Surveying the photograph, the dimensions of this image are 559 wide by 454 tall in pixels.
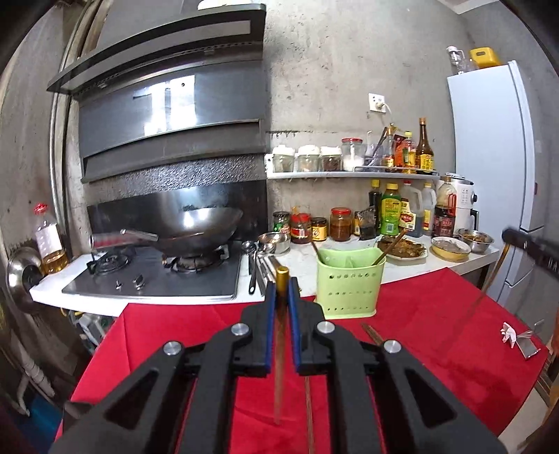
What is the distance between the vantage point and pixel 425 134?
0.74 m

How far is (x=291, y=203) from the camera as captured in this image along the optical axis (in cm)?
89.9

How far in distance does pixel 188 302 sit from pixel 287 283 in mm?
475

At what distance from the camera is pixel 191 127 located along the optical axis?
70.2cm

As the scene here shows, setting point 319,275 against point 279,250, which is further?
point 279,250

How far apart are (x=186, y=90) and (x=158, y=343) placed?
843 mm

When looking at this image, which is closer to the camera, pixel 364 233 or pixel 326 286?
pixel 326 286

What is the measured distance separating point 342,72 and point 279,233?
77.7cm

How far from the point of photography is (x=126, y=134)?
66.2 centimetres

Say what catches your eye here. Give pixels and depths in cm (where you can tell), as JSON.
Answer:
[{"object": "white fridge", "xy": [489, 168]}, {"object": "red tablecloth", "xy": [437, 335], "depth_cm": 32.2}, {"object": "white counter", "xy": [465, 260]}, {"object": "brown chopstick", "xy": [280, 363]}, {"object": "wok", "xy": [199, 227]}, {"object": "green slotted utensil holder", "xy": [346, 283], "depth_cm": 40.3}]

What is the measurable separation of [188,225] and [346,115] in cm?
80.3

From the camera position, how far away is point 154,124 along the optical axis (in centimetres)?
67.2

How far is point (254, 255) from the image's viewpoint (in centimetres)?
77.1

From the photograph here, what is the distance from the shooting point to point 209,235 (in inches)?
22.46

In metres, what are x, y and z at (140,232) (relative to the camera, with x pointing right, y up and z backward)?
(-0.350, 0.008, -0.466)

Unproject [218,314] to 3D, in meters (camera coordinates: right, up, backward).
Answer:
(-0.138, -0.182, -0.459)

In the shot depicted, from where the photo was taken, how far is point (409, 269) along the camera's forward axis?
1.986 feet
